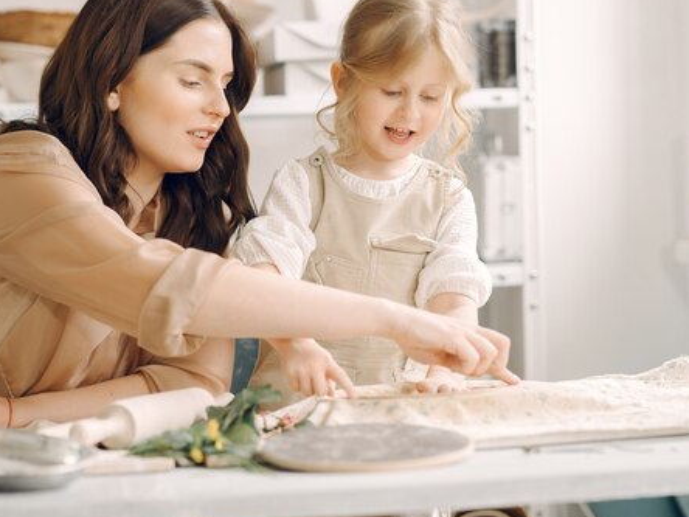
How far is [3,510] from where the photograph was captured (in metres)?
0.97

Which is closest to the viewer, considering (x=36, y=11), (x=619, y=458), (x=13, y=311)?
(x=619, y=458)

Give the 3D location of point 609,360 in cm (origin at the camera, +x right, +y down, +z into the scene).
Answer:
(66, 26, 315)

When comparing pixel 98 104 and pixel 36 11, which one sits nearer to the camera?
pixel 98 104

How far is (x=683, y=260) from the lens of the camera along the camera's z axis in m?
2.99

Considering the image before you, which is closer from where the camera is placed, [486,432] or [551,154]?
[486,432]

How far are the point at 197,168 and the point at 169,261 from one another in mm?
449

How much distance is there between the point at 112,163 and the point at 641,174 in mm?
1786

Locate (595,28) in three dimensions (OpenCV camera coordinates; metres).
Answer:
(0.62, -0.57, 3.13)

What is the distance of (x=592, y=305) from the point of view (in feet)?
10.3

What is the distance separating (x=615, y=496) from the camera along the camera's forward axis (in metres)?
1.04

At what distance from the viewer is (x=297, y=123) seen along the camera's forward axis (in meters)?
3.19

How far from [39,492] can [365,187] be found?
1.01 m

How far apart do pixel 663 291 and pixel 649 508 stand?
0.58 m

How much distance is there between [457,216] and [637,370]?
1.37 m

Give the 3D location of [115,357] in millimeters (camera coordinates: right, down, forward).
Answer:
(-313, 136, 1716)

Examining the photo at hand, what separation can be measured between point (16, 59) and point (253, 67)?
1050 millimetres

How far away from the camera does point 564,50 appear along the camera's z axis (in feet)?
10.2

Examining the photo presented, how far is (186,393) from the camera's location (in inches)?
50.5

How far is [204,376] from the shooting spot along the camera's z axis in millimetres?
1723

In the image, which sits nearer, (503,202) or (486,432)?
(486,432)

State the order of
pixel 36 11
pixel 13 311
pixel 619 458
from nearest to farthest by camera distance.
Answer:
1. pixel 619 458
2. pixel 13 311
3. pixel 36 11

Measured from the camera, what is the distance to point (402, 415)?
50.4 inches
